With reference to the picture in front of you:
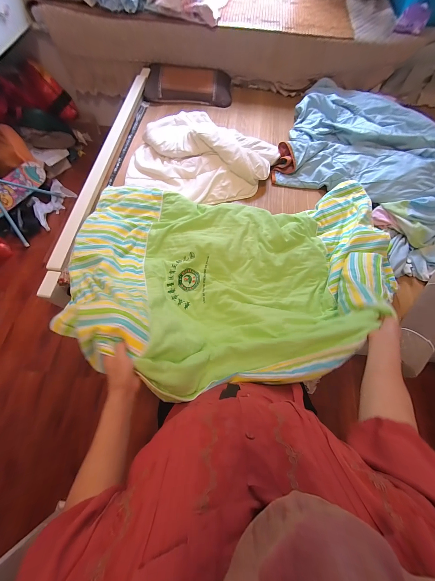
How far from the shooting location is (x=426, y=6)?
107.1cm

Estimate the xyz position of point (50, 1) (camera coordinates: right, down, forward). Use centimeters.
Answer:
(-86.8, -150.0, 107.7)

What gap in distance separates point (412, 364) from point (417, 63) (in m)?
1.69

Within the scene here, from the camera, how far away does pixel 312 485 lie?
0.22m

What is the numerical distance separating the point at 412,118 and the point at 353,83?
1.411 feet

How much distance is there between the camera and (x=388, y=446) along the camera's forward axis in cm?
30.8

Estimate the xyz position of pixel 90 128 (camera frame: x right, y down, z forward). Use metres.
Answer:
(-0.971, -1.236, 1.578)

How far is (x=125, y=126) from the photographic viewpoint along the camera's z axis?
1.07m

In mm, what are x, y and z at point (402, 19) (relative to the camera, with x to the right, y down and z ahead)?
(993, -1451, 1110)

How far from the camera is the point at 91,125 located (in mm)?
1571

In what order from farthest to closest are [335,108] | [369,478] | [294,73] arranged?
[294,73]
[335,108]
[369,478]

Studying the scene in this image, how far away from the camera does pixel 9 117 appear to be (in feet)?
4.26

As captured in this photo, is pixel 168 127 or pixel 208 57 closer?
pixel 168 127

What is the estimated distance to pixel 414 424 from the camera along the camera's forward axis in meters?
0.36

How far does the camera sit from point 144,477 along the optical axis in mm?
245

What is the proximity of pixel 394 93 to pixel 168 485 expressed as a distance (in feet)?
7.04

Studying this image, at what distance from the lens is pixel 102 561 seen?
176 mm

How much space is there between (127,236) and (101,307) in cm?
45.6

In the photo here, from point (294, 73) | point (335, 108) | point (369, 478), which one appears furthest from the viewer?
point (294, 73)

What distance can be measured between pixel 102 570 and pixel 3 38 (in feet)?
6.54

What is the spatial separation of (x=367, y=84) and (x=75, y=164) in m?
2.02

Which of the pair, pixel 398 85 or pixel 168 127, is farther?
pixel 398 85

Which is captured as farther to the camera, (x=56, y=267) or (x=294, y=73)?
(x=294, y=73)
